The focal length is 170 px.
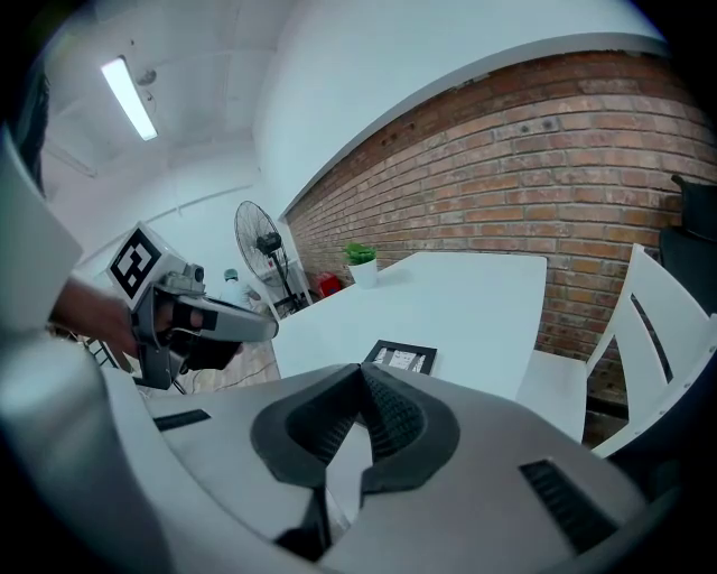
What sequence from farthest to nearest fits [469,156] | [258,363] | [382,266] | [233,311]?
[258,363], [382,266], [469,156], [233,311]

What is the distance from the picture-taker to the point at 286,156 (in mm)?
1428

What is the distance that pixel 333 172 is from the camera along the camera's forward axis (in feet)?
3.91

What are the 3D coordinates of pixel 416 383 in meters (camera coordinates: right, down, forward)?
(0.029, 0.053, 0.079)

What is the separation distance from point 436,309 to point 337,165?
4.078 ft

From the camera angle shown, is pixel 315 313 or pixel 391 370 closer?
pixel 391 370

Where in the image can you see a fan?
(267, 241)

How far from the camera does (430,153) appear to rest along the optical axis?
613 mm

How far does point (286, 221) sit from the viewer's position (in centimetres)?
266.7

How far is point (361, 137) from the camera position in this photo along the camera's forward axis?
0.74 meters

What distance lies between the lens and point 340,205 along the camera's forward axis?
1.30 meters

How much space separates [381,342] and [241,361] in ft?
6.85

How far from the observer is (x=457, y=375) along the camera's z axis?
209 mm

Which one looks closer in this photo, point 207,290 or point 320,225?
point 320,225

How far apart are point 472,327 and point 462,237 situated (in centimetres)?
54.0

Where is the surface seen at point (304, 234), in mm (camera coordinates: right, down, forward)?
(-772, -646, 2218)

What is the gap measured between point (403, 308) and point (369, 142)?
970mm

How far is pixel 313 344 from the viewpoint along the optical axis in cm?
37.8
